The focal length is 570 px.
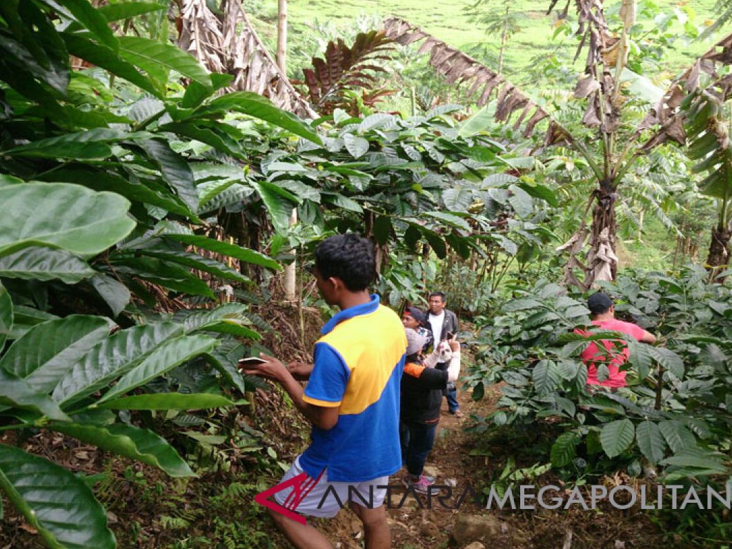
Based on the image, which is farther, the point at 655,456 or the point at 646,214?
the point at 646,214

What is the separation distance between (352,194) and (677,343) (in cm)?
159

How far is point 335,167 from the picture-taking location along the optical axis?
1.86m

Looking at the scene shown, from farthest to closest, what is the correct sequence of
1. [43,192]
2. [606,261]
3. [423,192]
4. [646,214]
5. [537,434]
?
[646,214] > [606,261] > [537,434] > [423,192] > [43,192]

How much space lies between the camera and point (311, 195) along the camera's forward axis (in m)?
1.87

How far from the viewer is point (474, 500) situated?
3.77 metres

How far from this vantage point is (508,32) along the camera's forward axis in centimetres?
1583

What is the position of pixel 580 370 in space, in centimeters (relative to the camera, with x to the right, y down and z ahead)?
(109, 48, 290)

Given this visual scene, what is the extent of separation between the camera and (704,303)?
2.81m

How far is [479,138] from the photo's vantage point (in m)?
2.32

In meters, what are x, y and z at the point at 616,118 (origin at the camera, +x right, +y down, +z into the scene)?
(2.35, -1.46, 5.39)

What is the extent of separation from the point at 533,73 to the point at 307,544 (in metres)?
13.1

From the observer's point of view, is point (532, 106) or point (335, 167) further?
point (532, 106)

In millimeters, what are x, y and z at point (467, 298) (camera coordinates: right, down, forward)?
(1589, 373, 8966)

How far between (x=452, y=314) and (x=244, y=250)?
410 cm

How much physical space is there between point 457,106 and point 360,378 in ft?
4.06

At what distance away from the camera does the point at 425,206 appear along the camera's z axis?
236 centimetres

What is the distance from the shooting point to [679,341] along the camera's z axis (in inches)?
96.8

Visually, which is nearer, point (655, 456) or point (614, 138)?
point (655, 456)

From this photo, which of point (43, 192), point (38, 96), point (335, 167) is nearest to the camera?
point (43, 192)

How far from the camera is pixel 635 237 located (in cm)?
1449

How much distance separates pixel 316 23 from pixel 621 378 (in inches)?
556

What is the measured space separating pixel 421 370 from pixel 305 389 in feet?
5.53
